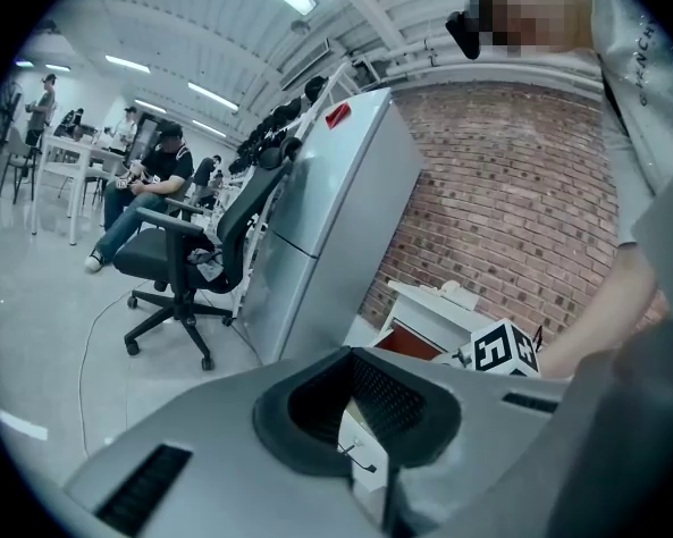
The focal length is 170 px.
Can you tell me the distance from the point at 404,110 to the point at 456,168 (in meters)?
0.88

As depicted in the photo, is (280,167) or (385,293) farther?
(385,293)

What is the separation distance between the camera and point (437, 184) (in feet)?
2.99

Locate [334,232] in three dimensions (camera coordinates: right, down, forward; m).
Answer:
(-0.010, -0.152, 0.694)

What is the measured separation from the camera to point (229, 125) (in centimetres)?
355.4

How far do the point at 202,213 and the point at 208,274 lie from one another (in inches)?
20.77

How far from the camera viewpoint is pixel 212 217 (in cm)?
271.2

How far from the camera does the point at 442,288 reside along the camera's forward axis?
0.64 m

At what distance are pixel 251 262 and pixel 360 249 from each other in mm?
717

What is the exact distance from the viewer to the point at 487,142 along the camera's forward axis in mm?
687

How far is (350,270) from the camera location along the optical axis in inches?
34.16

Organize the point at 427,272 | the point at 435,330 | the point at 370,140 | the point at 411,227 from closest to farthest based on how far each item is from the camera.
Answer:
1. the point at 435,330
2. the point at 370,140
3. the point at 427,272
4. the point at 411,227

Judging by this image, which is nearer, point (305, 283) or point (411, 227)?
point (305, 283)

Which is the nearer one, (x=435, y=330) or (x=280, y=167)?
(x=435, y=330)

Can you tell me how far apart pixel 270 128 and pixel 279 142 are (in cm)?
70.1

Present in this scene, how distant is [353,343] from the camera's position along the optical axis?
1126 millimetres

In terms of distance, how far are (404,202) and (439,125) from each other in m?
0.75

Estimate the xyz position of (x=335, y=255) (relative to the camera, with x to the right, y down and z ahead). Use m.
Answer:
(-0.005, -0.058, 0.754)

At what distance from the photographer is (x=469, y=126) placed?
76.4 centimetres

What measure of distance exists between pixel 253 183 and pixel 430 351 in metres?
1.07

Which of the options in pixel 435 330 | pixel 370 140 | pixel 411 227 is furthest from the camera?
pixel 411 227

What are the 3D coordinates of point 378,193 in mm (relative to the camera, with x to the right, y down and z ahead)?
(200, -366, 769)

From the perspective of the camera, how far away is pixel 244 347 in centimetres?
88.6
